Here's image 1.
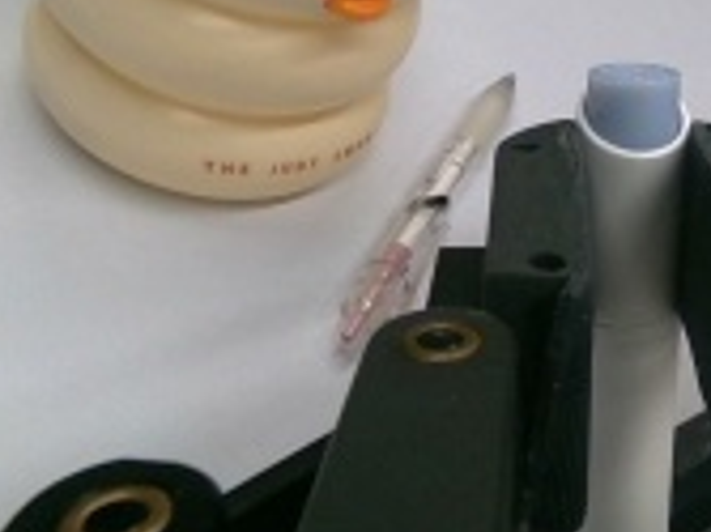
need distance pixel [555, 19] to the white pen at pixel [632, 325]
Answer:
~12.8 inches
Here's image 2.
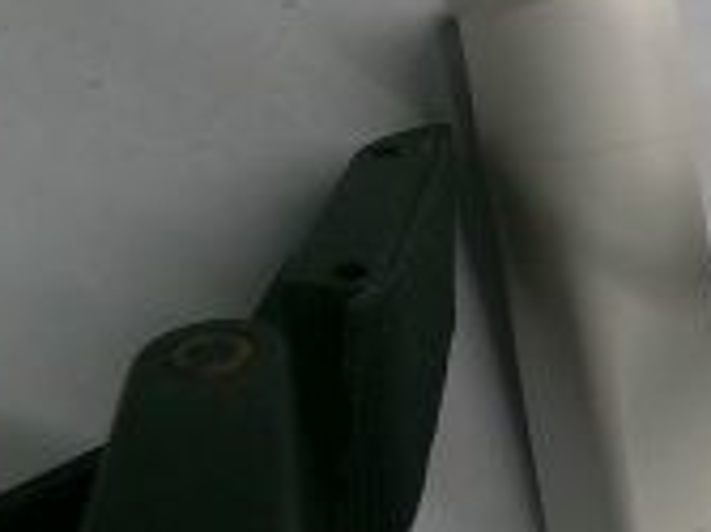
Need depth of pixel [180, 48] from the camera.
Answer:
~3.6 inches
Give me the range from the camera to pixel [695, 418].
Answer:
~3.6 inches
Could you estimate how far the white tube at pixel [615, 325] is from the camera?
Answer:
~3.4 inches
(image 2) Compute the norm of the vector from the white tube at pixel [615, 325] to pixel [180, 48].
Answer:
~1.9 inches
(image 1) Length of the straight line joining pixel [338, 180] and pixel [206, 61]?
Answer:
~2.9 inches
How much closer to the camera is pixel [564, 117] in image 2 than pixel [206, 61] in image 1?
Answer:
5.8 inches
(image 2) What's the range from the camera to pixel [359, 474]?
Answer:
~2.7 inches
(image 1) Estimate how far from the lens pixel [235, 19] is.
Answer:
~8.9 inches
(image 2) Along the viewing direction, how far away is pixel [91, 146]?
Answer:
~3.5 inches
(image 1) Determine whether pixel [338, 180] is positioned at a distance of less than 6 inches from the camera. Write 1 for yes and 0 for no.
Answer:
0
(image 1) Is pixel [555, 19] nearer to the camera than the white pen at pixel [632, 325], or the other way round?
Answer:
the white pen at pixel [632, 325]
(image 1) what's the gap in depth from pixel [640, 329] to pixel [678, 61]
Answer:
~12.0 inches
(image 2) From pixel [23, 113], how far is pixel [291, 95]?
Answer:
~0.9 inches
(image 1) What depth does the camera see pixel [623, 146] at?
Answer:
~3.6 inches
